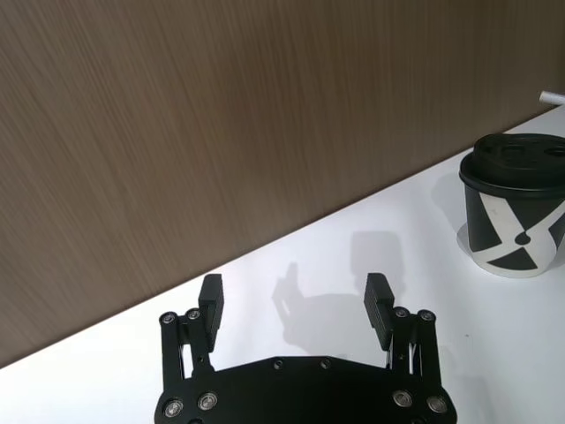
- Distance from the spot at pixel (201, 261) to the spot at pixel (94, 333) (inches)?
- The spot at pixel (201, 261) lies at a distance from the spot at pixel (94, 333) of about 5.1 inches.
- How far into the scene is the spot at pixel (51, 164), counting from the camera (inches)?
- The distance between the lens and the spot at pixel (51, 164) is 11.7 inches.
- Please report the distance between the lens and the spot at pixel (201, 261). In inches, please.
- The depth of the spot at pixel (201, 261) is 16.0 inches.
- Which lies at the greater depth: the spot at pixel (445, 314) or the spot at pixel (94, 333)?
- As for the spot at pixel (445, 314) and the spot at pixel (94, 333), the farther away is the spot at pixel (94, 333).
- Camera-to-spot at pixel (107, 344) range (inches)?
- The depth of the spot at pixel (107, 344) is 13.2 inches.
- Check: the spot at pixel (41, 364) nearer than 10 inches to camera? Write 1 for yes and 0 for no.
- 0
- Looking at this photo, what's the depth of the spot at pixel (194, 289) (inches)?
- The depth of the spot at pixel (194, 289) is 15.1 inches.
